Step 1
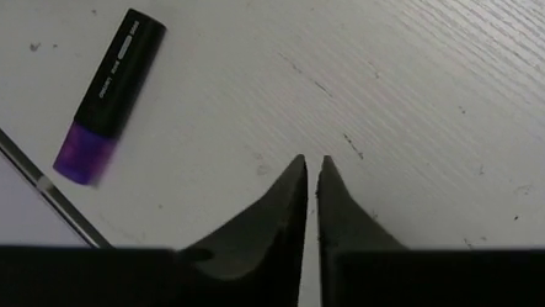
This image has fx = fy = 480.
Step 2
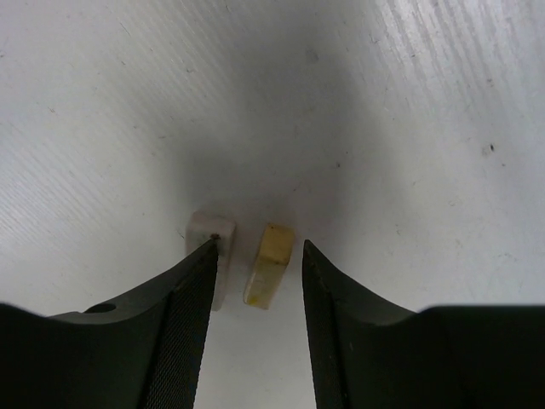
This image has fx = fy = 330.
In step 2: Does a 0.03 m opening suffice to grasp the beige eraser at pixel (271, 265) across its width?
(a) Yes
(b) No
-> a
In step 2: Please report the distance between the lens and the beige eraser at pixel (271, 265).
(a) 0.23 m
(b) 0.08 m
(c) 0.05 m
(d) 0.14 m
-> d
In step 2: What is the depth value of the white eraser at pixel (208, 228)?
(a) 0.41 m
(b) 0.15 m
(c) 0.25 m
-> b
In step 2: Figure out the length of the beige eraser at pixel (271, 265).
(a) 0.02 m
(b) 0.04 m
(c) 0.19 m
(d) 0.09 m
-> b
